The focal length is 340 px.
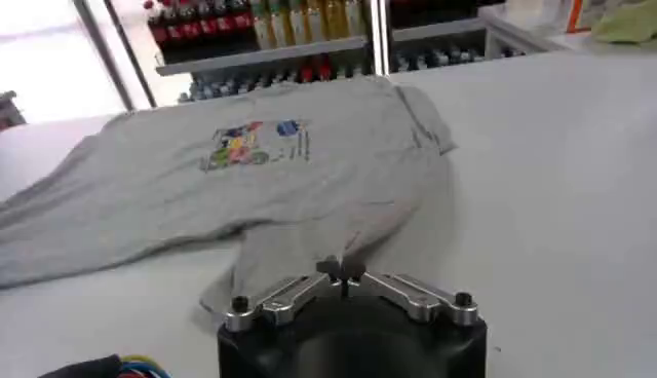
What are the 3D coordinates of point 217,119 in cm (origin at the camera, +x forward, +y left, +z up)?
(60.1, 20.4, 13.4)

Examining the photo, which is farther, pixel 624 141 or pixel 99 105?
pixel 99 105

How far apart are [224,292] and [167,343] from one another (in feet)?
0.174

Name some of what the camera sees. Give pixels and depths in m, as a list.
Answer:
- shirt [308, 176]: 0.397 m

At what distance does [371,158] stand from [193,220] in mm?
212

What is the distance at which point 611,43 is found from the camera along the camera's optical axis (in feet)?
2.072

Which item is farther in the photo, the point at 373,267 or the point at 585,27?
the point at 585,27

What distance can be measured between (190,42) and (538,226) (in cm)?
149.1

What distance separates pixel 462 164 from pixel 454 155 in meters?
0.022

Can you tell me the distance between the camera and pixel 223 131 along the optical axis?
0.546 meters

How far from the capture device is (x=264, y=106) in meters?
0.617

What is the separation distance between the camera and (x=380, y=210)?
32.8cm

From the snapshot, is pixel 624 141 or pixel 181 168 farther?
pixel 181 168

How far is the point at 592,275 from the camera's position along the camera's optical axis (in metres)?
0.239

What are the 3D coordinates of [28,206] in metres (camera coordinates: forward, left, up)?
(0.441, 0.399, -0.015)

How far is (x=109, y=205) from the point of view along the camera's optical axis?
1.357 ft

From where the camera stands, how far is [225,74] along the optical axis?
162.0 cm

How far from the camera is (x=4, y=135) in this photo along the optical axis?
72.5cm
